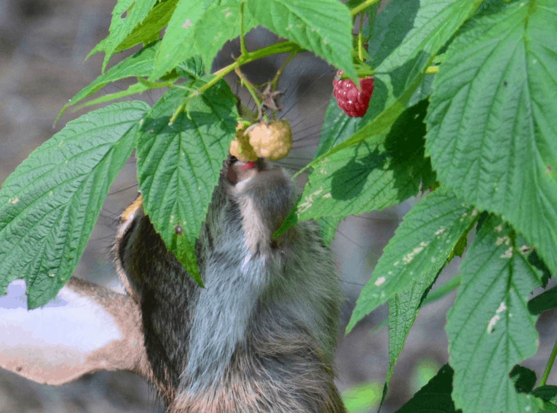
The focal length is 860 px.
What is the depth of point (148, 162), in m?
0.262
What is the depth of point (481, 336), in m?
0.227
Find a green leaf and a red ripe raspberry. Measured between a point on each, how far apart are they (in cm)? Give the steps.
Green leaf: at (183, 163), depth: about 26.3 cm
Red ripe raspberry: at (353, 95), depth: about 27.3 cm
Gap in the image plane: about 5.7 cm
Depth gap = 27.3 - 26.3 = 1.0 cm
Total distance = sqrt(gap in the image plane^2 + depth gap^2) = sqrt(5.7^2 + 1.0^2) = 5.8 cm
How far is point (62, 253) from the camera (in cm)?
27.3
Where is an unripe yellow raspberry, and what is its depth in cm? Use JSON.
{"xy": [271, 139], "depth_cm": 27.5}
